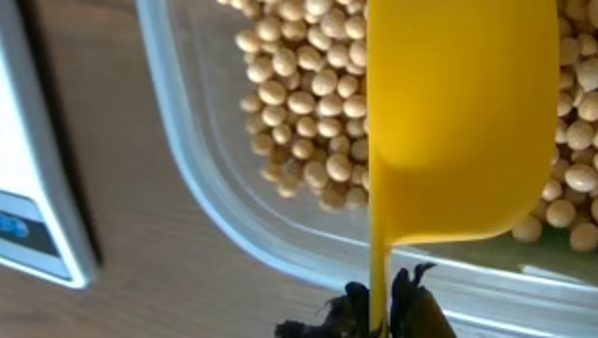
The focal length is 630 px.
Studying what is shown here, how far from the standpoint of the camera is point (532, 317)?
13.6 centimetres

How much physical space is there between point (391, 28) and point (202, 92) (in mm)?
82

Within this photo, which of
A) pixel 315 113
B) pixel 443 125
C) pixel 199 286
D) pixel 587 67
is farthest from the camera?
pixel 199 286

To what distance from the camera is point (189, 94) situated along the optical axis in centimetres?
16.6

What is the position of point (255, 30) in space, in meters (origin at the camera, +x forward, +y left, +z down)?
(0.166, 0.011, -0.037)

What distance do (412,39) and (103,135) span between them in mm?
238

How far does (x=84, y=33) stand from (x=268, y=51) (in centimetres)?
14.8

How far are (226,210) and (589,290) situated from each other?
92 mm

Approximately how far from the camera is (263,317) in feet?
1.00

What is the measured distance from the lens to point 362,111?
16.0cm

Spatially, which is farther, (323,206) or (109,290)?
(109,290)

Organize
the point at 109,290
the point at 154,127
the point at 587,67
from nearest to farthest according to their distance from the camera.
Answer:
the point at 587,67 < the point at 154,127 < the point at 109,290

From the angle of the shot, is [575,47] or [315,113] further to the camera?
[315,113]

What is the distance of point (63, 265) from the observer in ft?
1.13

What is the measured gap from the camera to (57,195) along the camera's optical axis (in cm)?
32.2

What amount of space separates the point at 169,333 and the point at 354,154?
22.4 cm

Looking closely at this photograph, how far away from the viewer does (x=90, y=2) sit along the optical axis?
27.4 centimetres

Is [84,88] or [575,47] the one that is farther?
[84,88]

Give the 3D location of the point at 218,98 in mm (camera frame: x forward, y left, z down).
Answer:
(171, 21, -19)

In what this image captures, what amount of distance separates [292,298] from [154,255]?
0.267ft

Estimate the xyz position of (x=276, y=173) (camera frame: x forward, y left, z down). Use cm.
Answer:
(17.6, 0.6, 0.1)

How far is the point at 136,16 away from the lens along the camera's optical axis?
0.26 m

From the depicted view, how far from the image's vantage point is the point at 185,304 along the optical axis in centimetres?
33.4
